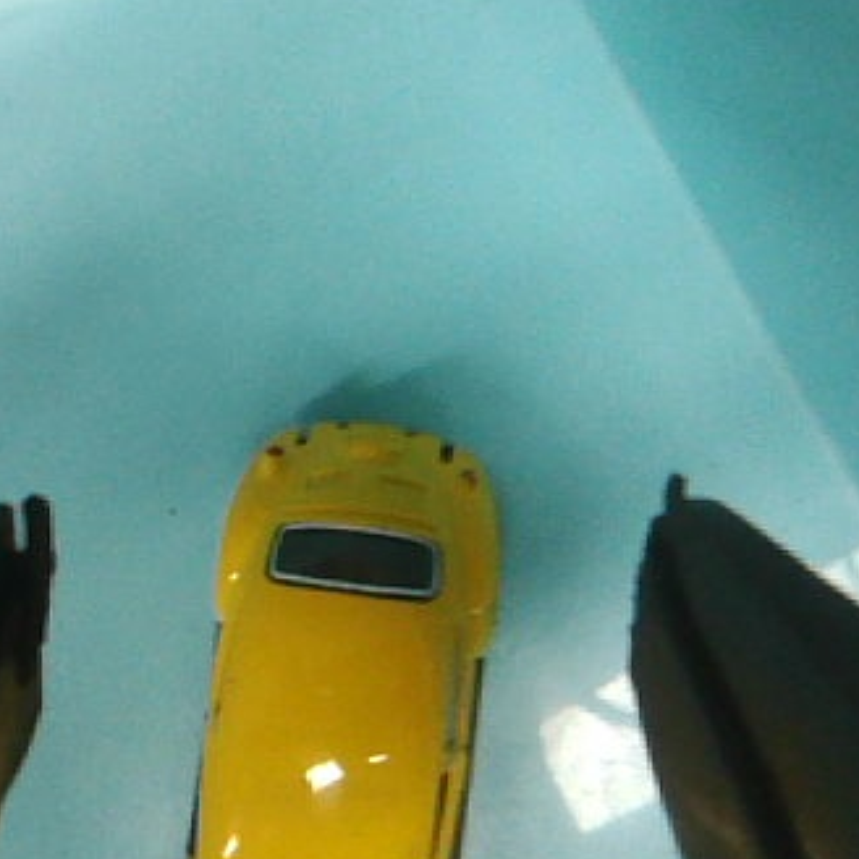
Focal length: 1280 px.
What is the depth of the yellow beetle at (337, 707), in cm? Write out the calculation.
True size ≈ 4.0 cm
Edge pixels: (212, 692), (474, 724)
Size in pixels = √((474 - 212)² + (724 - 692)²) = 264 px
Depth = focal length × true size / size in pixels = 1280 × 4.0 / 264 = 19.4 cm
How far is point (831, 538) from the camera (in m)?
0.22
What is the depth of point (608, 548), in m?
0.23
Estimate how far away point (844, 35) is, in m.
0.16
